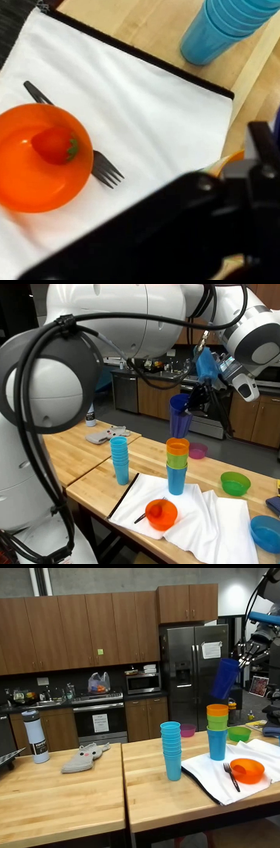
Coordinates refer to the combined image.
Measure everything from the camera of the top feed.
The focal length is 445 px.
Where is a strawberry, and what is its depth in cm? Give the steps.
Location: (51, 144)
Edges: (39, 154), (74, 136)
Size in pixels = √((74 - 39)² + (154 - 136)²) = 39 px
True size ≈ 4.2 cm
Distance from the camera = focal length · true size / size in pixels = 445 · 4.2 / 39 = 47.9 cm
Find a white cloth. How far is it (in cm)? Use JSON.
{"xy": [158, 107], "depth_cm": 59.8}
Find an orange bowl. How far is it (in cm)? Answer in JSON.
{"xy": [12, 177], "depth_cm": 49.6}
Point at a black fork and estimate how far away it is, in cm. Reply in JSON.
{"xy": [104, 168], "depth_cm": 54.4}
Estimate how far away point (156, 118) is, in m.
0.59
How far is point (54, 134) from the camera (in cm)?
50.4
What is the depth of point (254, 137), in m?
0.15
